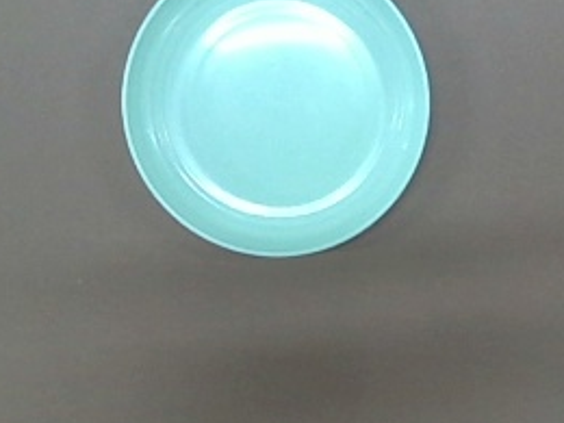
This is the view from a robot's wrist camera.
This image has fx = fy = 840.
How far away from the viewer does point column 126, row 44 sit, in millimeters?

563

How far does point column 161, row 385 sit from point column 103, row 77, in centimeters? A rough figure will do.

22

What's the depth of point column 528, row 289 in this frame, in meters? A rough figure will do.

0.57

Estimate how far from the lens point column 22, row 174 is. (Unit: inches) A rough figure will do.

23

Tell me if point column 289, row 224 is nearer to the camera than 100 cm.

yes

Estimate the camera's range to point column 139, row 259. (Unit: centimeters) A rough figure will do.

59

